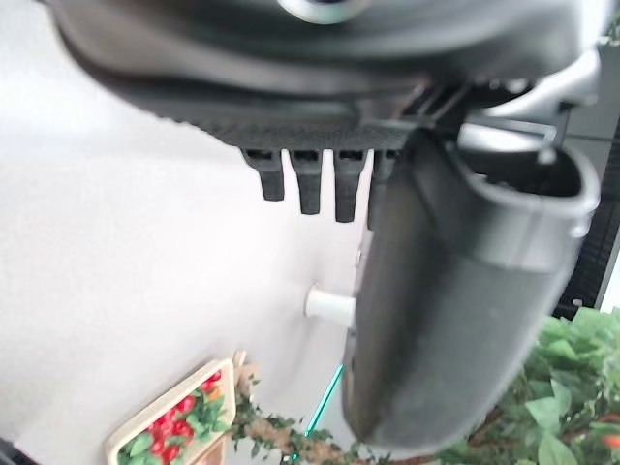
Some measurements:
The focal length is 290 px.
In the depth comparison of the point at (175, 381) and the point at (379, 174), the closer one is the point at (379, 174).
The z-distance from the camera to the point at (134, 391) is 88.6cm.
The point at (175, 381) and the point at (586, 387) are 130.5cm apart.
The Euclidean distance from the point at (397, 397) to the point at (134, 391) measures 108.7cm.
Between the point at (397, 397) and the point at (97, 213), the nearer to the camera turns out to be the point at (397, 397).
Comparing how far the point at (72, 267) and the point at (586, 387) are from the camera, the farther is the point at (586, 387).
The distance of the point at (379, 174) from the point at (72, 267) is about 80.1cm.
